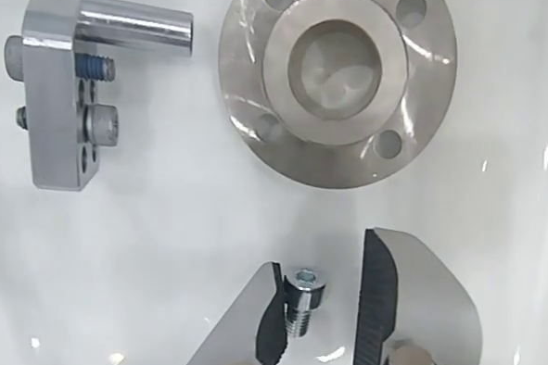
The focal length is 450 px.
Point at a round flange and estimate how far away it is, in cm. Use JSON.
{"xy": [336, 43], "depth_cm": 11.2}
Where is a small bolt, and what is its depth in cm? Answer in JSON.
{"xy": [302, 284], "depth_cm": 12.8}
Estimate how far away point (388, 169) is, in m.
0.123
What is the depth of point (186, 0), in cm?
11.2
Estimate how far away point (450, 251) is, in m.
0.137
